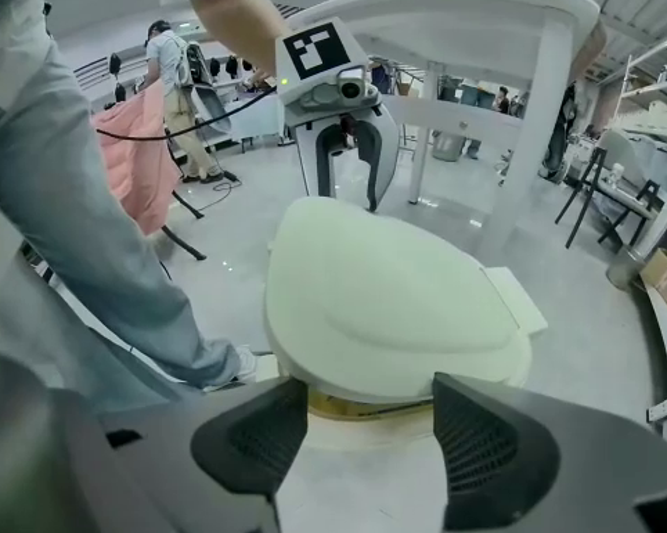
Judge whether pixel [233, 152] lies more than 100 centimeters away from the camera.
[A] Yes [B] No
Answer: [A]
